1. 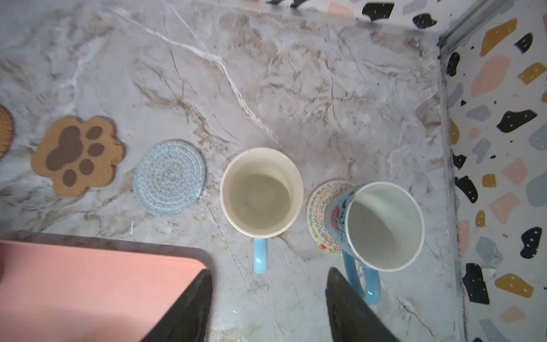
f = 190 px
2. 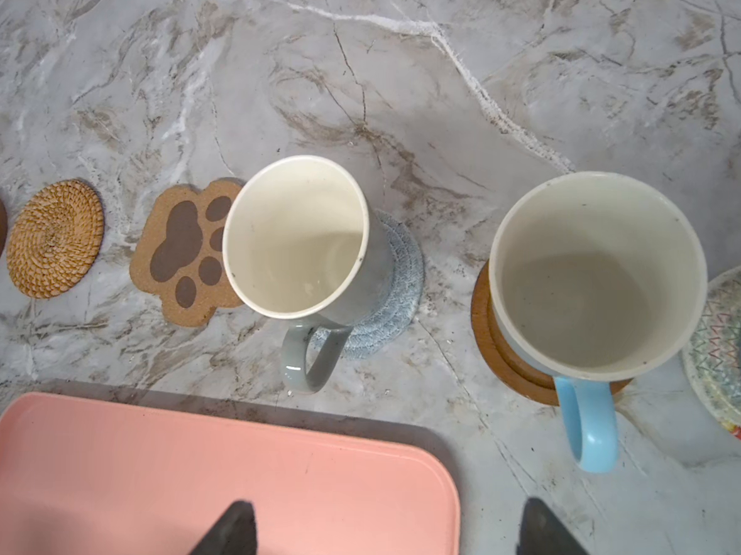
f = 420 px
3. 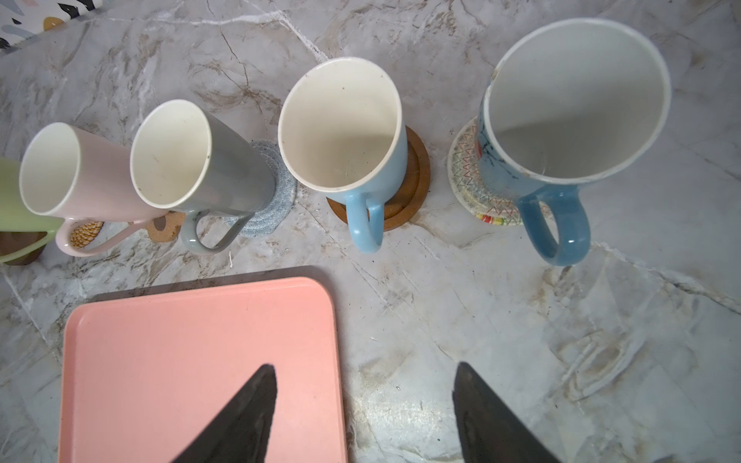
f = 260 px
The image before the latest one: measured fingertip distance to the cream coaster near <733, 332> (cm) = 26
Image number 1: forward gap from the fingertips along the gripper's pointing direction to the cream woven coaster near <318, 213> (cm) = 17
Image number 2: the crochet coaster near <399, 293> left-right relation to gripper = right
